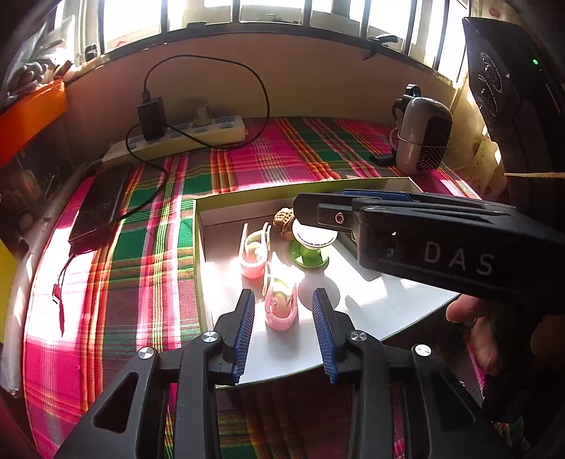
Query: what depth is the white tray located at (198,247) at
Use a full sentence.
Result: The camera's distance to the white tray located at (198,247) comes out to 0.154 m.
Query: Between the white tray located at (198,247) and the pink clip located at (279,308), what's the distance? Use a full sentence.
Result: The white tray located at (198,247) and the pink clip located at (279,308) are 0.074 m apart.
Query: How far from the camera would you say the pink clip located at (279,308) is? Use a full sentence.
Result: The camera is separated from the pink clip located at (279,308) by 0.141 m.
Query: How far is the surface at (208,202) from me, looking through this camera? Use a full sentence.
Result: In camera coordinates, the surface at (208,202) has a depth of 0.180 m.
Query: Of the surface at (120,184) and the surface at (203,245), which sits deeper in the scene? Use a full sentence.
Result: Comparing the surface at (203,245) and the surface at (120,184), the more distant object is the surface at (120,184).
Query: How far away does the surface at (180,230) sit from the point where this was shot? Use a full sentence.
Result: The z-distance from the camera to the surface at (180,230) is 0.197 m.
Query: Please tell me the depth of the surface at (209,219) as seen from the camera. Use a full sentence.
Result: Seen from the camera, the surface at (209,219) lies at a depth of 0.194 m.
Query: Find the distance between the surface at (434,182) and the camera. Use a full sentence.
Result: From where the picture was taken, the surface at (434,182) is about 0.311 m away.
